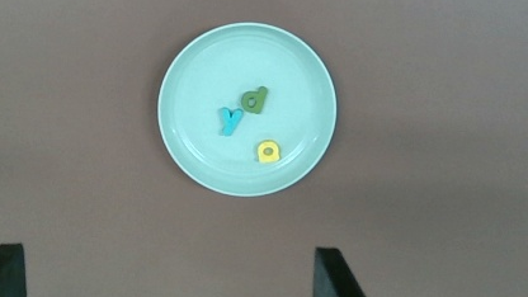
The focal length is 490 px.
**Distance from the jaw tips to the green plate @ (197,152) along the approach axis?**
Counting only the direction the gripper points, the green plate is ahead of the jaw tips by 15.9in.

